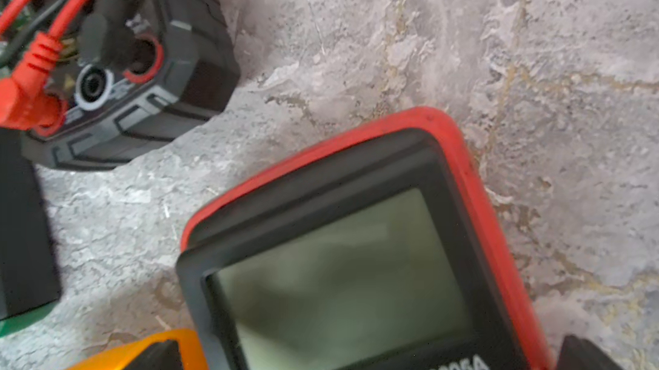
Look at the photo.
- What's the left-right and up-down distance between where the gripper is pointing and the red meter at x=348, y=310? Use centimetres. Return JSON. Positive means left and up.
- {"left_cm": 0.7, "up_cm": 0.5}
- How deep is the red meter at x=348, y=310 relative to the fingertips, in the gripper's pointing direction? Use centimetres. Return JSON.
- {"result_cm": 1.1}
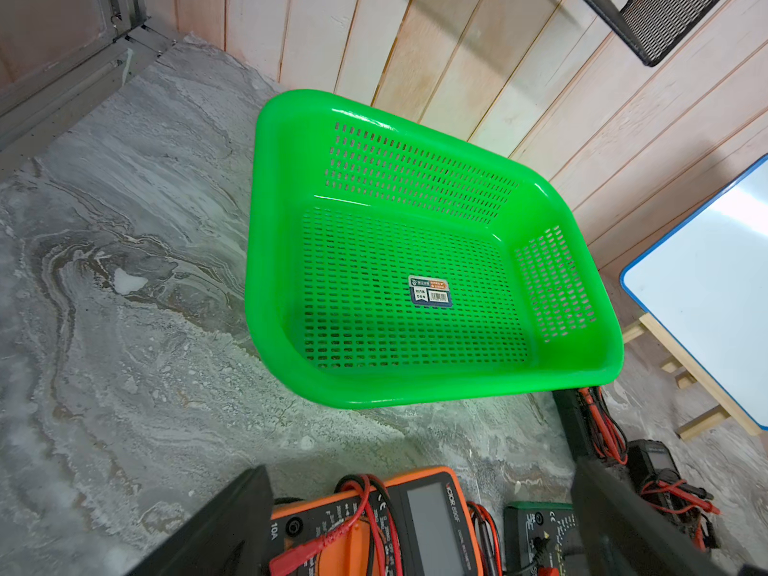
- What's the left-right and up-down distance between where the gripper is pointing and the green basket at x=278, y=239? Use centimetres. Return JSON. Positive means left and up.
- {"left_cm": 9.6, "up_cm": 2.1}
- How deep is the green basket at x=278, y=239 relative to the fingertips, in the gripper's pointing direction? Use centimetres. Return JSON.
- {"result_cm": 14.7}
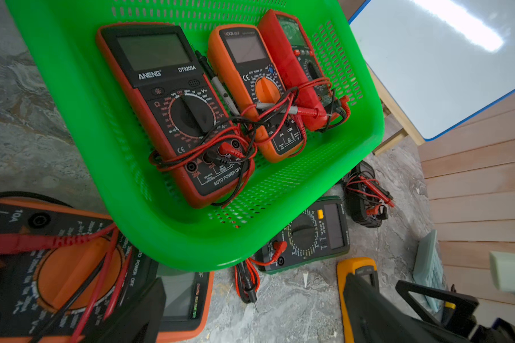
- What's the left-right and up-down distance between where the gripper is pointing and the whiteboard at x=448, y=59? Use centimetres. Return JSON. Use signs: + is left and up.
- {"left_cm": -31.9, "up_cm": 10.4}
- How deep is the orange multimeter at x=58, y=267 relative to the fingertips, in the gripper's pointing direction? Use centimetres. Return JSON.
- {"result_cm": 2.2}
